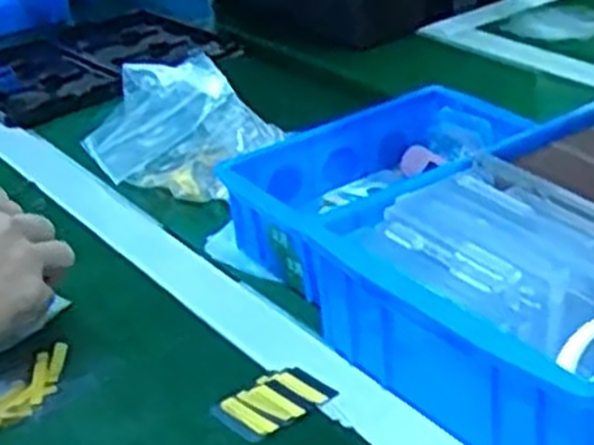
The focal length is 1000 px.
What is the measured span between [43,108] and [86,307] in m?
0.39

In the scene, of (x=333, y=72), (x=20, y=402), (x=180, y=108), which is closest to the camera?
(x=20, y=402)

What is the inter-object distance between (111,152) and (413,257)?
328 millimetres

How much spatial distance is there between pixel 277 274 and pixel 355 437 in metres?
0.18

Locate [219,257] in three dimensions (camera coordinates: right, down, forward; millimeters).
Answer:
(-53, 24, 688)

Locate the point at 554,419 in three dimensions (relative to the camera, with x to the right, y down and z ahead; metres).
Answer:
(0.112, 0.086, 0.432)

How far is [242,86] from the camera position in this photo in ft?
3.62

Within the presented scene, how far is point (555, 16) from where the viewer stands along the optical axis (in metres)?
1.10

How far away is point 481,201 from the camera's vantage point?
1.861ft

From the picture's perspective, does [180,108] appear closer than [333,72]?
Yes

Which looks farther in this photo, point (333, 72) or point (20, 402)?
point (333, 72)

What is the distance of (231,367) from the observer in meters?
0.57

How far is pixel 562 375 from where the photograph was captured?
1.405 feet

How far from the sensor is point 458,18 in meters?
1.08

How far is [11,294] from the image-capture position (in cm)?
52.5

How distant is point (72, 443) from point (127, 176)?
294mm

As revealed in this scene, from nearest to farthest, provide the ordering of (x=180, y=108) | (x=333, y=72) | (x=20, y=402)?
(x=20, y=402), (x=180, y=108), (x=333, y=72)

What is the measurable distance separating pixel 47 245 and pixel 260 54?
22.55 inches

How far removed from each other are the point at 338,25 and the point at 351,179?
453 mm

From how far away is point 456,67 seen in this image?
44.62 inches

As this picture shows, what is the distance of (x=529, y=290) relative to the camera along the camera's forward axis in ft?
1.65

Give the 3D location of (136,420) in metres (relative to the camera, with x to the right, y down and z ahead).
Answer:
(-0.088, 0.108, 0.540)
